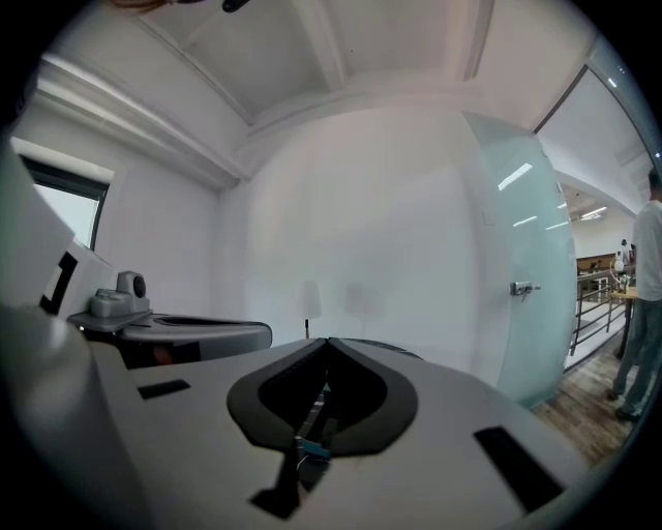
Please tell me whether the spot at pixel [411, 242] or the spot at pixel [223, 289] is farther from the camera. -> The more distant is the spot at pixel [223, 289].
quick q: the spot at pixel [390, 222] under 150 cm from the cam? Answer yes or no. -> Yes
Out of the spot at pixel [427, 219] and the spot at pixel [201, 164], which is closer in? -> The spot at pixel [427, 219] is nearer the lens.
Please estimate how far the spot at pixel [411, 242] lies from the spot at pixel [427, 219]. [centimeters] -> 18 cm or so.
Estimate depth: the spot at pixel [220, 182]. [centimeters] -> About 126 cm from the camera.
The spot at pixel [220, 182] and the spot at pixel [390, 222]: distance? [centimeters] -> 160 cm
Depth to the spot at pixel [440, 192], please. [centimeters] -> I'd estimate 84 cm.
